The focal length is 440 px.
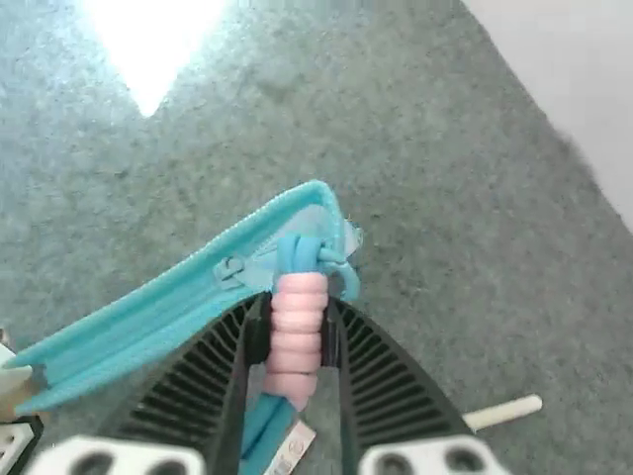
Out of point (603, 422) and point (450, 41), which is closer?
point (603, 422)

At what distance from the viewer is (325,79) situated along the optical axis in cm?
41.4

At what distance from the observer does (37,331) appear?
0.31 metres

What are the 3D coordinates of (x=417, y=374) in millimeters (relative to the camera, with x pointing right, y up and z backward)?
(20, -29, -96)

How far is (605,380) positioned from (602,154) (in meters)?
0.22

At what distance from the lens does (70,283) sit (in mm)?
321

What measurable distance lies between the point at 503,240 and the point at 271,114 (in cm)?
23.7

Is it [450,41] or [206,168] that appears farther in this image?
[450,41]

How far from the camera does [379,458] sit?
7.6 centimetres

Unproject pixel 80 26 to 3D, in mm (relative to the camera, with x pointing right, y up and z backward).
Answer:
(-208, 181, -380)

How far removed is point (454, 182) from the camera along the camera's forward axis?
1.351 ft

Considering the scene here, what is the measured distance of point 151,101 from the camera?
1.215 ft

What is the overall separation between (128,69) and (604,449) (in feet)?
1.64

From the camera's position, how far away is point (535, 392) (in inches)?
14.27

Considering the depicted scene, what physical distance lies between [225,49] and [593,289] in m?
0.40

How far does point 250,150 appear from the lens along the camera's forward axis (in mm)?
375

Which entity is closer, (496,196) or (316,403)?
(316,403)

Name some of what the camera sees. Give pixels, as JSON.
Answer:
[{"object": "turquoise fabric pouch", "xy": [188, 297]}]
